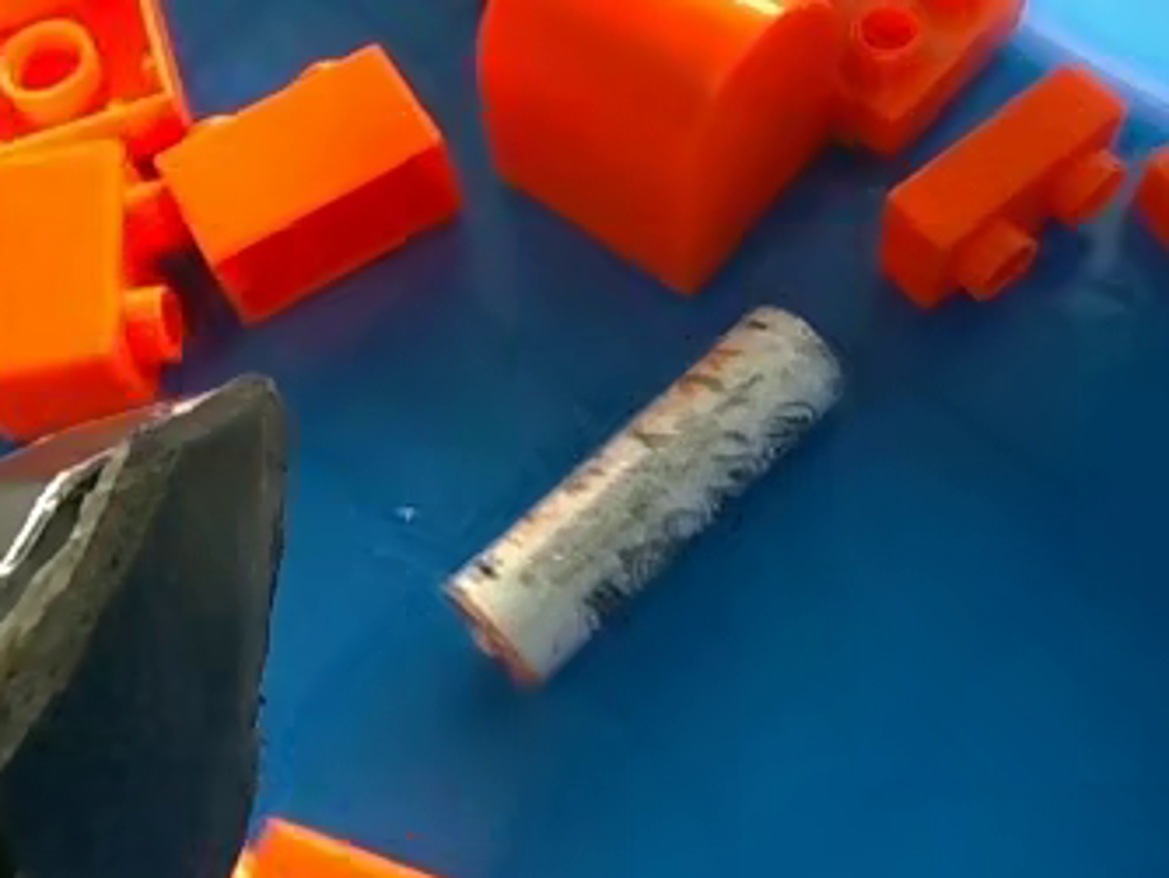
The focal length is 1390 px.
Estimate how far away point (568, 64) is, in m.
0.153
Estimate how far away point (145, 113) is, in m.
0.169
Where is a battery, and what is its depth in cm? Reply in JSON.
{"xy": [638, 494], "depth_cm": 14.4}
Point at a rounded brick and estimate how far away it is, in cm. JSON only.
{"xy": [649, 85], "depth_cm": 14.8}
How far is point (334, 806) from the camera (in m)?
0.137
